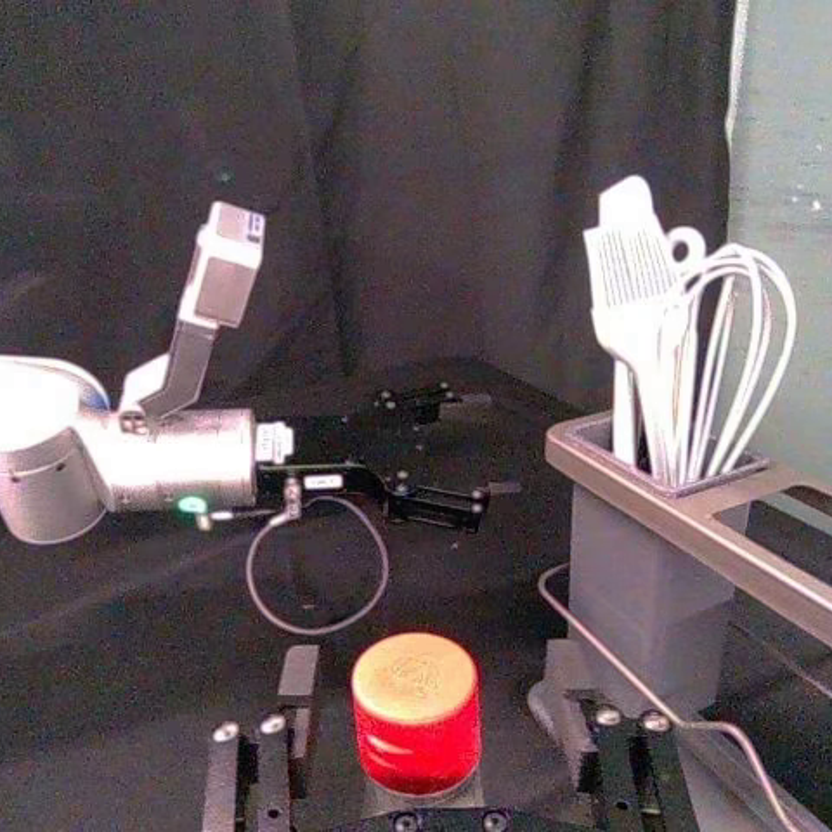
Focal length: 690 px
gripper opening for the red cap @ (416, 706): 2.8 centimeters.
